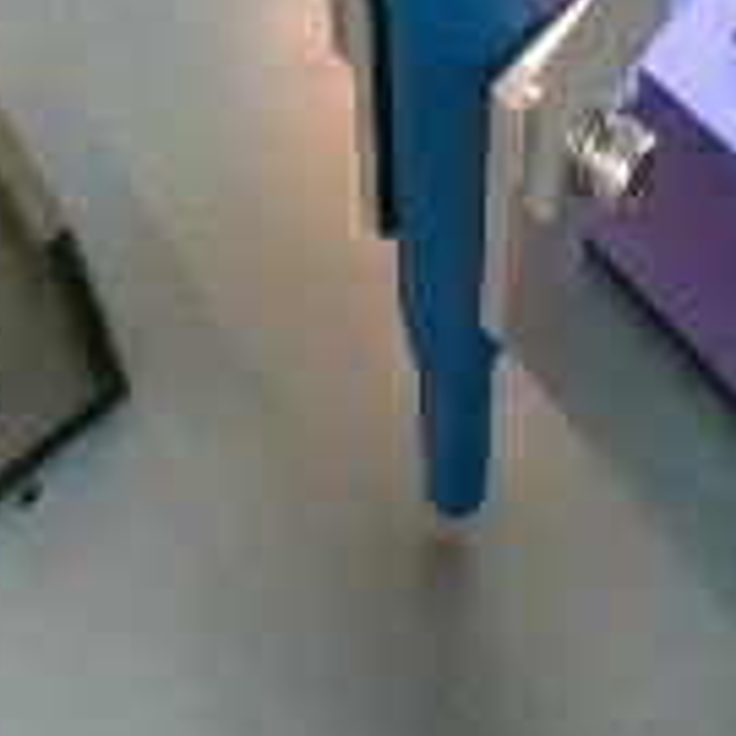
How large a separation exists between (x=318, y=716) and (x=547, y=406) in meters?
0.083

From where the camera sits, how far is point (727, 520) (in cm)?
20.2

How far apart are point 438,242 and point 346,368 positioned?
92 mm

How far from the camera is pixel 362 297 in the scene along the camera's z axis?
237 mm

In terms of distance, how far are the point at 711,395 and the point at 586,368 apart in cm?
3.3

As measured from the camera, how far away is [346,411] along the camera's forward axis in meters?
0.221

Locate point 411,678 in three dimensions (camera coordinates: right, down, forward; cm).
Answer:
(1.0, 5.2, 18.9)

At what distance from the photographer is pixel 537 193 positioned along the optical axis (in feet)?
0.388

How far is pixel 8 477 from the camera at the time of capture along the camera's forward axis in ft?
0.698

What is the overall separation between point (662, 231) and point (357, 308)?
0.082m

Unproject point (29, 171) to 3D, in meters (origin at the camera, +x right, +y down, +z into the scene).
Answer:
(-0.075, -0.033, 0.195)

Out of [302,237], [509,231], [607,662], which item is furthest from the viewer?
[302,237]

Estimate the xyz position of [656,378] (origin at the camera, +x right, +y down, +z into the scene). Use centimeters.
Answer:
(7.7, 0.2, 22.1)

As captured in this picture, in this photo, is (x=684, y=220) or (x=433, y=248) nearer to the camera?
(x=433, y=248)

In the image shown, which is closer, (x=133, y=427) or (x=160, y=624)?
(x=160, y=624)

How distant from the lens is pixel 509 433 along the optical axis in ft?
0.708

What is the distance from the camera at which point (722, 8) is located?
0.203 meters

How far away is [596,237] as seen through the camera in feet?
0.766

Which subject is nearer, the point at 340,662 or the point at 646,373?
the point at 340,662

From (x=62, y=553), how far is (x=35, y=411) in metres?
0.029

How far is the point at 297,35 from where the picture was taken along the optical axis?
11.30 inches

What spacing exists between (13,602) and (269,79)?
14.4cm

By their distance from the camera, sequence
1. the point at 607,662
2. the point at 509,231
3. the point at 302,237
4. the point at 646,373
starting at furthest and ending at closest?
the point at 302,237 > the point at 646,373 > the point at 607,662 > the point at 509,231
